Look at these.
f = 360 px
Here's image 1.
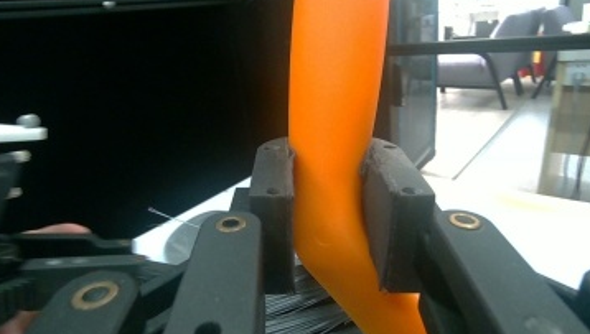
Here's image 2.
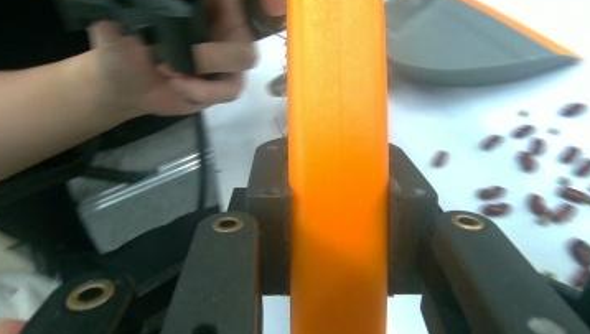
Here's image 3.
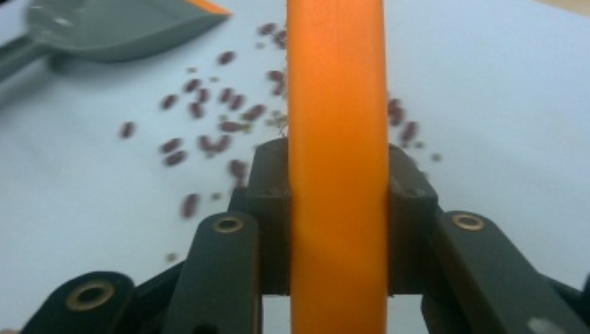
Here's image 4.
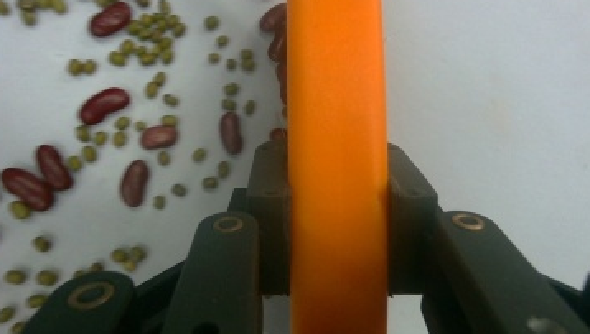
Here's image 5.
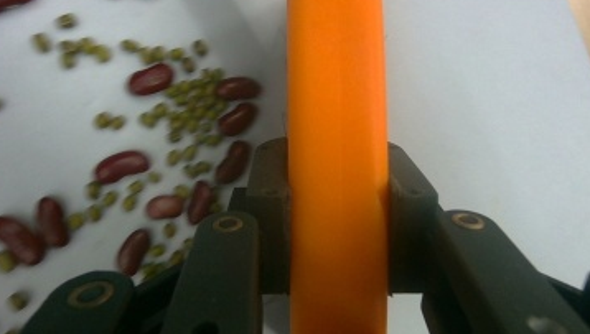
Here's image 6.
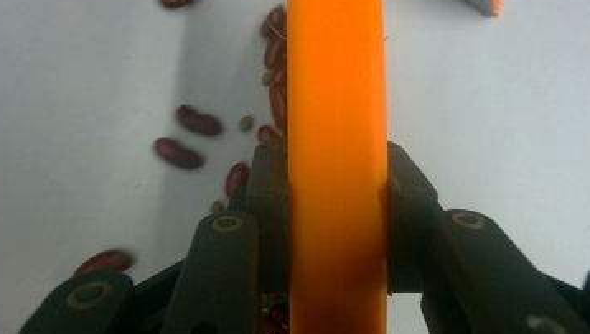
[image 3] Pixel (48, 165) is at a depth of 0.3 metres.
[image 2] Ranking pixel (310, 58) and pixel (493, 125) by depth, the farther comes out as pixel (493, 125).
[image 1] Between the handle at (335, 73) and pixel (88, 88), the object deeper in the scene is pixel (88, 88).
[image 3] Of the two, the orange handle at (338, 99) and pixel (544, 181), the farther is pixel (544, 181).
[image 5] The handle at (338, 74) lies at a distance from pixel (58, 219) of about 0.1 metres.
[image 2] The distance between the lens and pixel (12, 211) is 0.4 metres.
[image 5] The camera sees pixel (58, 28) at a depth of 0.1 metres.
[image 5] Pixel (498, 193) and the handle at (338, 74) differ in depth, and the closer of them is the handle at (338, 74).
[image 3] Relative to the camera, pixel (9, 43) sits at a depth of 0.3 metres.
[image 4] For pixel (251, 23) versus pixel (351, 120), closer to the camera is pixel (351, 120).
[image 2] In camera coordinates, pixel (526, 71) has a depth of 0.3 metres.
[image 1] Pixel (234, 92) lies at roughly 1.4 metres from the camera.
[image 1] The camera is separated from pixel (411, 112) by 1.8 metres.
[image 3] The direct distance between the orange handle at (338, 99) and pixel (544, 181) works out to 0.2 metres.
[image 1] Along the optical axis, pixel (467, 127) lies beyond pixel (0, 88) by 1.9 metres.
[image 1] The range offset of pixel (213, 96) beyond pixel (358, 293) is 1.3 metres.
